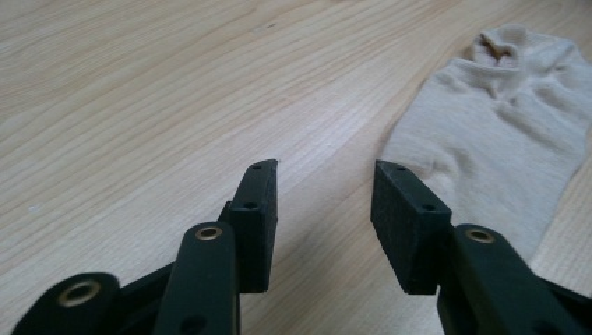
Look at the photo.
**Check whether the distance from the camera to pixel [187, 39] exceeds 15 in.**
no

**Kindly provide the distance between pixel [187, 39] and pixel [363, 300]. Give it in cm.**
17.6 cm

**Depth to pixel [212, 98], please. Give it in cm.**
16.4 cm

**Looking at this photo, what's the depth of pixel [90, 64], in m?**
0.172 m

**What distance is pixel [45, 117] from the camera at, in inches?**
6.0 in

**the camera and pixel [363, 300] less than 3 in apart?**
no

